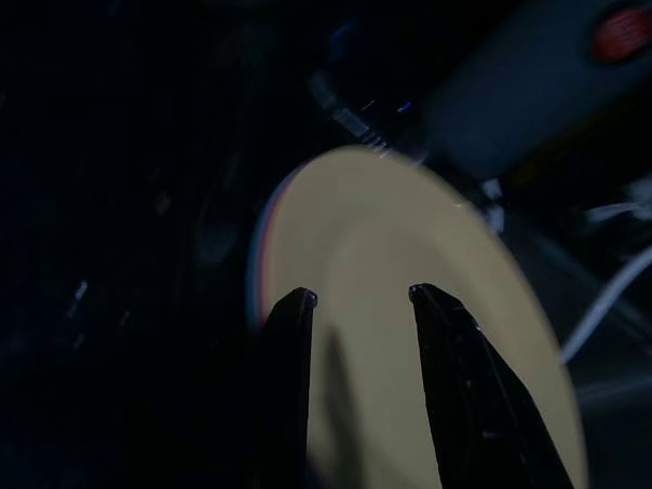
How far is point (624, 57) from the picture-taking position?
13.27 inches

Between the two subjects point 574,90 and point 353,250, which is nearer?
point 353,250

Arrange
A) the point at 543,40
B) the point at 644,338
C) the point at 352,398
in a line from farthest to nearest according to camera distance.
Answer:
the point at 644,338, the point at 543,40, the point at 352,398

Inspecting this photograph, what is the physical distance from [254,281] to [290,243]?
0.088 feet

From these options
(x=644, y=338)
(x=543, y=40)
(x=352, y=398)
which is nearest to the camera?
(x=352, y=398)

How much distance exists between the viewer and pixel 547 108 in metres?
0.38

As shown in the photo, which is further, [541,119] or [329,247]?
[541,119]

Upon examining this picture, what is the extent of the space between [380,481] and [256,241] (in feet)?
0.31

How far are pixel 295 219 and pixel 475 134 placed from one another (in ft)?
0.99

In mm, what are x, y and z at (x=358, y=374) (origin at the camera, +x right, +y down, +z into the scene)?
(13, 51, 174)

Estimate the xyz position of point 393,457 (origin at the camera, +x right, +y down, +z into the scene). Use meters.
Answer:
(0.025, 0.079, 0.162)

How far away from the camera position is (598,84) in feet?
1.16

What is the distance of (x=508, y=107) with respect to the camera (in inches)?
15.52

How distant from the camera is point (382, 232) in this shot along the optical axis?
0.24 meters

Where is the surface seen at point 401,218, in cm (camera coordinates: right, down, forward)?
(4.3, -1.5, 24.8)

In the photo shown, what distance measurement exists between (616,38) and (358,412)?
351 millimetres

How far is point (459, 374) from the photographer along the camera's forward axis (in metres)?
0.08

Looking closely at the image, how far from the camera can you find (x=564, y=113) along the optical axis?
381 mm

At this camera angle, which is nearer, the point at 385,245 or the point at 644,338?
the point at 385,245

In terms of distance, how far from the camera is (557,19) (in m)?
0.35

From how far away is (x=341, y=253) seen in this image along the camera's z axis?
0.21m

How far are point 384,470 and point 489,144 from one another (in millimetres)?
344

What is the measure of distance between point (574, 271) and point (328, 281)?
1.411 feet
